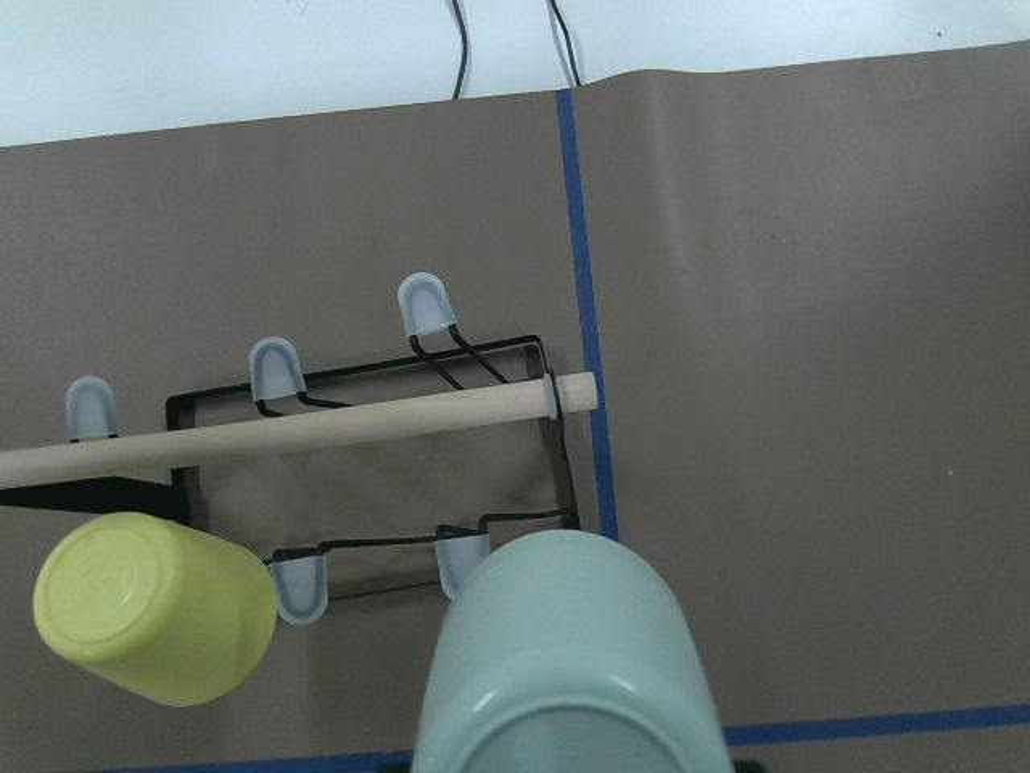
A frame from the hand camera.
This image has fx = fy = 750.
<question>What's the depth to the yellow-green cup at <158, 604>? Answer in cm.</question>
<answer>It's about 27.6 cm away.</answer>
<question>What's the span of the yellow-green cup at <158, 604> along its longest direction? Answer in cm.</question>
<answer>10.2 cm.</answer>
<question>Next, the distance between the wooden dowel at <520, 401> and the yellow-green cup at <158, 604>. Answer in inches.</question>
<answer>approx 6.0 in</answer>
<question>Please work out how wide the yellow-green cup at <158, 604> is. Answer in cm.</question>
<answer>Somewhere near 6.5 cm.</answer>
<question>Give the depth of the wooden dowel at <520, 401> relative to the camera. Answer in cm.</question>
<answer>Maybe 26.6 cm.</answer>
